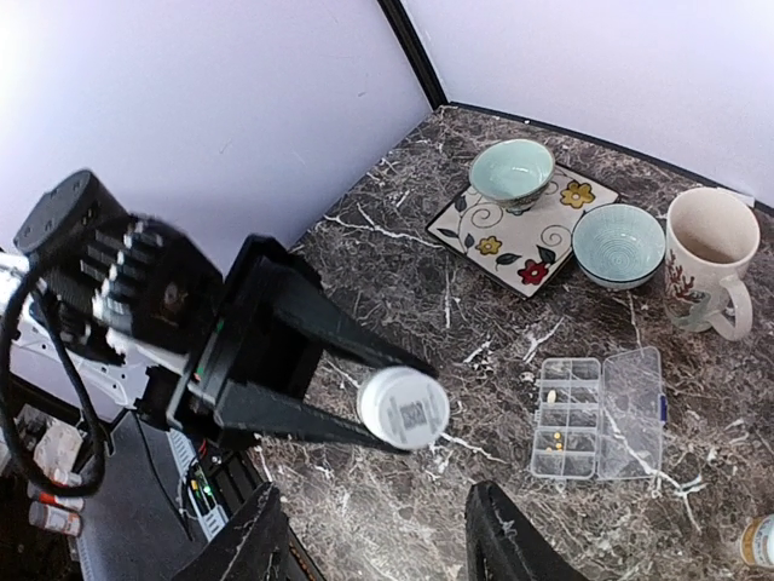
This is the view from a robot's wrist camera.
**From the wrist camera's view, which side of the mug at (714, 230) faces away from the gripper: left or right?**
right

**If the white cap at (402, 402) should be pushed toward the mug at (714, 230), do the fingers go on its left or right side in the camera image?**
left

